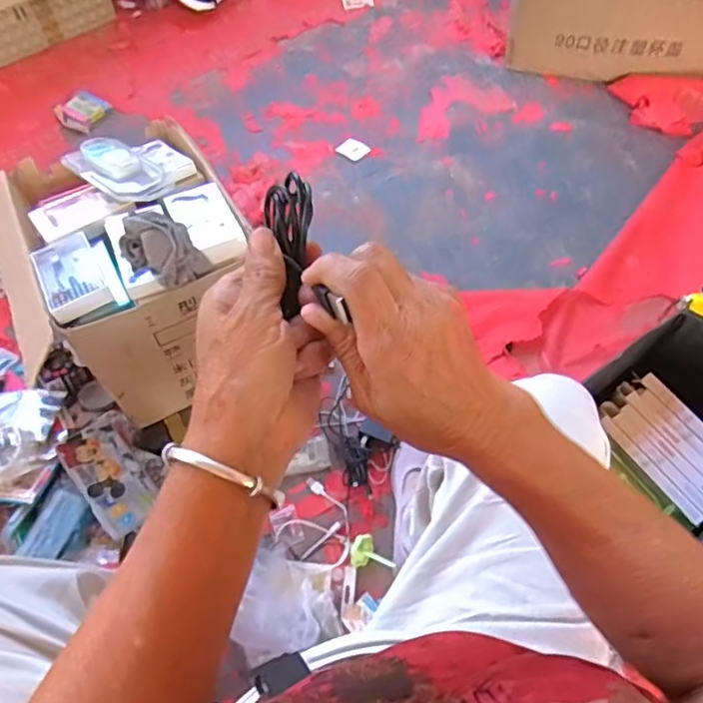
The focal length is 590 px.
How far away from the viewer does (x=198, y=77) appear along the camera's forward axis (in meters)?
1.47

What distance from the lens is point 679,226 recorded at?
3.726 feet

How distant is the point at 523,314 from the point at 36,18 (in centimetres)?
141.7

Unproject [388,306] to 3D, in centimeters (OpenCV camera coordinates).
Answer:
(1.6, -1.9, 24.9)

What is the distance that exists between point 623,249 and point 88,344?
964 mm

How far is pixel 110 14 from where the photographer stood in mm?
1588

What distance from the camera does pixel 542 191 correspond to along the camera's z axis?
1.23 m

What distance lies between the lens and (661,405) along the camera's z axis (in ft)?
2.98

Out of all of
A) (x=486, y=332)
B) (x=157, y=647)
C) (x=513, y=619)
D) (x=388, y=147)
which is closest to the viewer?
(x=157, y=647)

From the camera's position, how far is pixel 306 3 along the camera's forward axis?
5.344 ft

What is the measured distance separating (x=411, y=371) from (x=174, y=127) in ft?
2.94

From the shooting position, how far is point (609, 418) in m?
0.90

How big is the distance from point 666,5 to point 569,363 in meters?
0.79

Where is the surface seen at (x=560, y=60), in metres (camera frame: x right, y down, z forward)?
(0.491, -0.683, 1.376)

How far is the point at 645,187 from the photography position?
1.22 m

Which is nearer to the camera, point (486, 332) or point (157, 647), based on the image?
point (157, 647)

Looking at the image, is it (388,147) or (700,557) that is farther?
(388,147)

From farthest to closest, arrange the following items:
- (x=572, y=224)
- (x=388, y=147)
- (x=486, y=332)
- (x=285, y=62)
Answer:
(x=285, y=62) → (x=388, y=147) → (x=572, y=224) → (x=486, y=332)

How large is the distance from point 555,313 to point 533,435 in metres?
0.82

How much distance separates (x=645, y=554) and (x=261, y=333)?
217 millimetres

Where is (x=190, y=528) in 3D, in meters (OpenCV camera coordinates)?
(-0.069, 0.076, 0.250)

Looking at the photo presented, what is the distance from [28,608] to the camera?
1.512 ft
